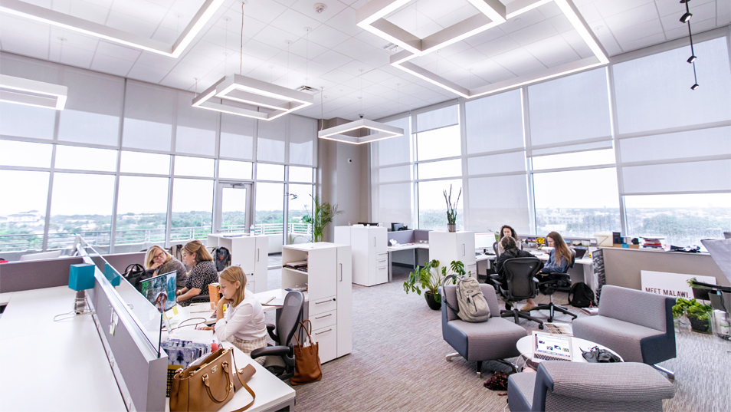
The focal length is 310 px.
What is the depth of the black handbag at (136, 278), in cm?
284.6
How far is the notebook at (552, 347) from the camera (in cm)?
232.0
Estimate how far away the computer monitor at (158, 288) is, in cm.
231.4
